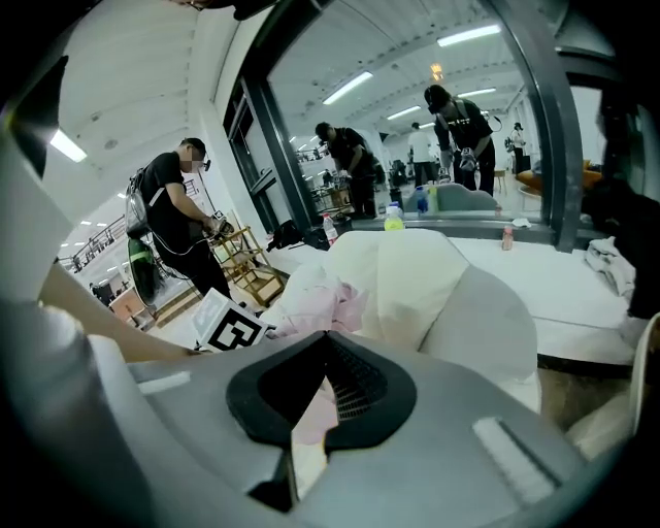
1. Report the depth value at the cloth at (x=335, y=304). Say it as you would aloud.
ten inches
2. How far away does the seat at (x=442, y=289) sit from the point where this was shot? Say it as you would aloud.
twelve inches
